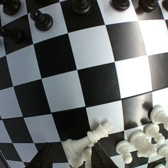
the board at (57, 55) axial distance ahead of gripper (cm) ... 3.4
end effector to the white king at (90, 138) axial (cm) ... 0.7
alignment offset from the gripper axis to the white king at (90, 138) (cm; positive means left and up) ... -1.6, +0.5
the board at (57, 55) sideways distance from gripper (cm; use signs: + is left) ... +1.3
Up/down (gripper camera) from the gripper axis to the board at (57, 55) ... up
